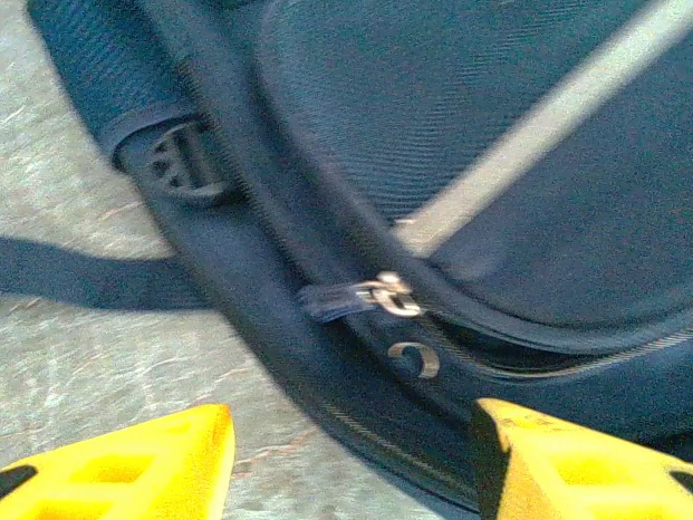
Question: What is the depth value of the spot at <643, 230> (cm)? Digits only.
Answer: 12.0

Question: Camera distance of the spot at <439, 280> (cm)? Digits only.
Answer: 11.7

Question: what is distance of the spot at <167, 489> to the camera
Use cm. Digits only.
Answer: 6.6

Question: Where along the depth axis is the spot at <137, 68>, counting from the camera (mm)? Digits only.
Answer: 158

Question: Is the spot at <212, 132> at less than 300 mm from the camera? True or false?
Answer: true

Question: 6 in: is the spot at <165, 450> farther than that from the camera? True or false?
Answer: false

